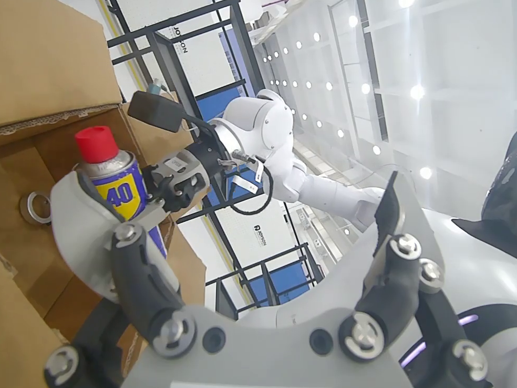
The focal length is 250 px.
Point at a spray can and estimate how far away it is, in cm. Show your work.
Location: (113, 171)
Endpoints: (83, 129), (143, 210)
Apparent size = √((143 - 83)² + (210 - 129)²) = 101 px
True size ≈ 10.6 cm
Distance from the camera = focal length × true size / apparent size = 250 × 10.6 / 101 = 26.2 cm
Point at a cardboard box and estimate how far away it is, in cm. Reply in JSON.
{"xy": [41, 80], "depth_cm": 21.6}
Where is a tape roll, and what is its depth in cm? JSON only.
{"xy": [27, 210], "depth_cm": 31.9}
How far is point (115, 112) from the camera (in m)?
0.397
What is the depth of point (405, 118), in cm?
535.8
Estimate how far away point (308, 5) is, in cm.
654.2
